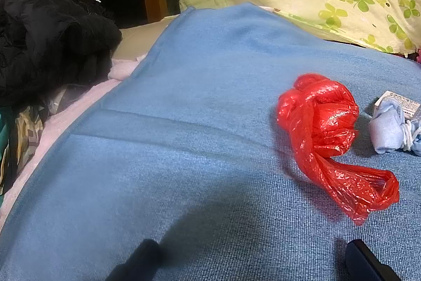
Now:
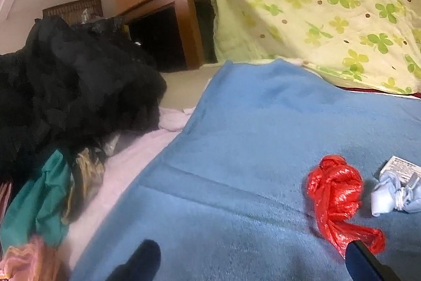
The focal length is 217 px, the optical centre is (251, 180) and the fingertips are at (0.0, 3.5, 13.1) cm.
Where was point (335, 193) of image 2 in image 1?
[320, 114]
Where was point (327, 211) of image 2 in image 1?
[310, 137]
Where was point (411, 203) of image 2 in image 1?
out of view
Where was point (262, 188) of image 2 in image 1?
[214, 118]
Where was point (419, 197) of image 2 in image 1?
out of view
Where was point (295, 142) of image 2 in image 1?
[261, 75]
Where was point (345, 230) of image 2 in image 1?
[339, 170]
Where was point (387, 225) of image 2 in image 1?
[395, 169]
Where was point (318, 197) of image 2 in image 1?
[295, 119]
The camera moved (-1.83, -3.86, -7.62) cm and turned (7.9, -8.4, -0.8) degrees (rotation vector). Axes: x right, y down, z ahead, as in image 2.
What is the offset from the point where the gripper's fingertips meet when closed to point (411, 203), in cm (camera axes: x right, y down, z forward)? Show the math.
Same point in image 1: out of view, so can't triangulate
Depth by eye: about 19.0 cm
Right of the camera: about 17.6 cm
Down from the camera: about 2.5 cm
From the fingertips = (right, down, depth) - fingertips = (17.6, 2.5, 19.0) - (0.0, 3.5, 13.1) = (17.6, -1.0, 5.9) cm
Between the fingers? no
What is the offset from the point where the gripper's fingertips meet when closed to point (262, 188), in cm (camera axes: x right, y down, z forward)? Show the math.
Same point in image 1: (214, 118)
Lens distortion: small
Without the rotation = (214, 118) rotated by (-7.9, 8.4, 0.8) degrees = (247, 150)
Parallax in y = 150 - 188 = -38 px
Pixels from centre = 150 - 180 = -30 px
Depth = (focal length * move down - pixels from centre * move ahead) / parallax = (217 * (-3.86) - (-30) * (-7.62)) / (-38) = (-837.62 - 228.6) / (-38) = -1066.22 / (-38) = 28.1 cm
Right of the camera = (x - centre x) * depth / focal length = (262 - 251) * 28.1 / 217 = 1.4 cm
Down from the camera = (y - centre y) * depth / focal length = (188 - 180) * 28.1 / 217 = 1.0 cm
From the fingertips = (right, down, depth) - fingertips = (1.4, 1.0, 28.1) - (0.0, 3.5, 13.1) = (1.4, -2.5, 15.0) cm
Between the fingers? no
